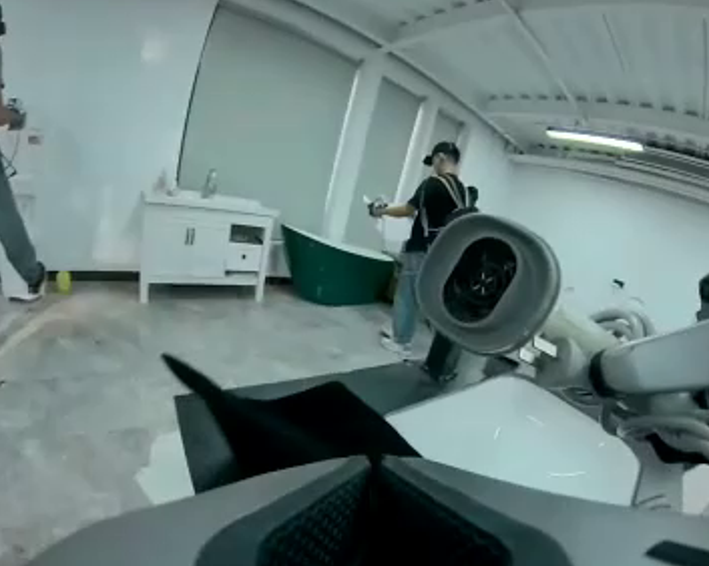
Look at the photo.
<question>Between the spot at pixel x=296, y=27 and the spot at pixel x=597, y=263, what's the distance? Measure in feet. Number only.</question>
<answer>15.1</answer>
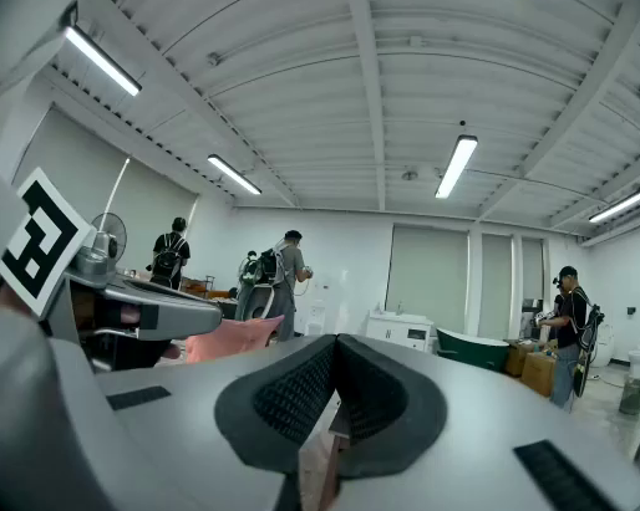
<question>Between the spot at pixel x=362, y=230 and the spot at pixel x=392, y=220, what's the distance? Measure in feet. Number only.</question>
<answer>2.1</answer>
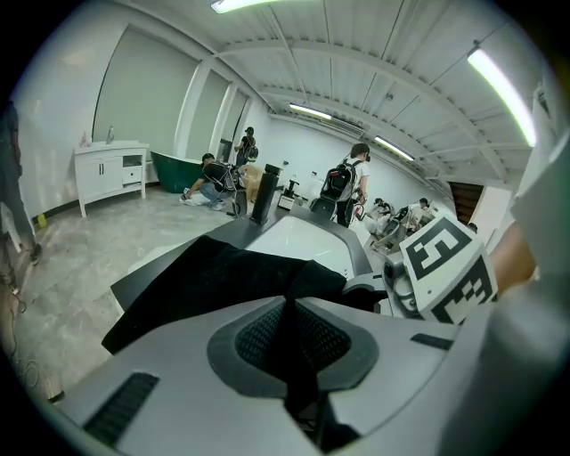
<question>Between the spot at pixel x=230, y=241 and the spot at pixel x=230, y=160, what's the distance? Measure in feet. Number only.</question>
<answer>13.6</answer>
